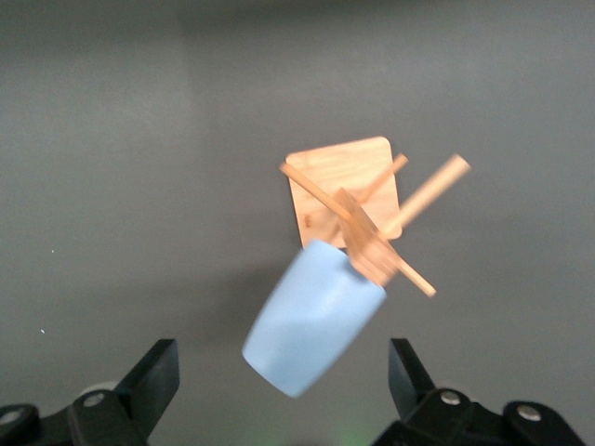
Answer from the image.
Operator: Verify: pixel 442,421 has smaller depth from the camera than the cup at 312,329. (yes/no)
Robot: Yes.
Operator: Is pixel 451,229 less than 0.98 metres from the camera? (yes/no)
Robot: Yes.
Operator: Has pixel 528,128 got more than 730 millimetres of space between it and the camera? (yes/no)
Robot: No.
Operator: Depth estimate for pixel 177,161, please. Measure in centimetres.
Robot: Somewhere near 57.2 centimetres.
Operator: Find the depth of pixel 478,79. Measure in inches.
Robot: I'd say 21.0 inches.
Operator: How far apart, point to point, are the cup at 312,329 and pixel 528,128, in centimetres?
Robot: ~49.7 centimetres
